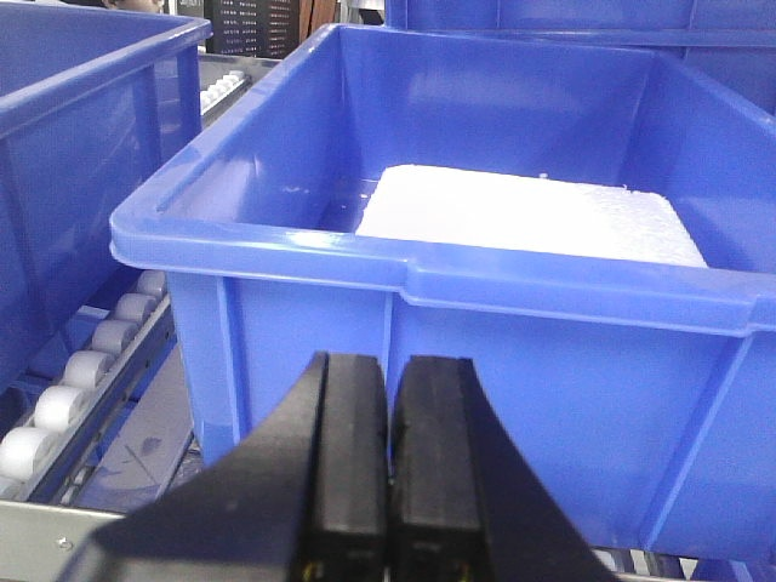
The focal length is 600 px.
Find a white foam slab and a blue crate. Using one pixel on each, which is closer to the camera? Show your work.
White foam slab: at (534, 212), depth ≈ 46.0 cm
Blue crate: at (485, 329), depth ≈ 23.3 cm
Comparison: 23.3 < 46.0
Closer: blue crate
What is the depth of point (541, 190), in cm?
49.8
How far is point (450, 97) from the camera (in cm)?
64.2
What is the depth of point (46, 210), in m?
0.388
